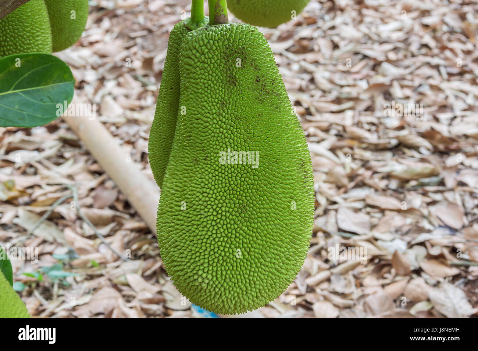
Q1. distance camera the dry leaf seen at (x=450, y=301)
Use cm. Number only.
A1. 160.9

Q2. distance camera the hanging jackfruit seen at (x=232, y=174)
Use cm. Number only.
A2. 102.4

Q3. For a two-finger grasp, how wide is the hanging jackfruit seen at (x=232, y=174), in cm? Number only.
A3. 22.1

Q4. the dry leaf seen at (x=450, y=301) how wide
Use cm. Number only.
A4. 6.6

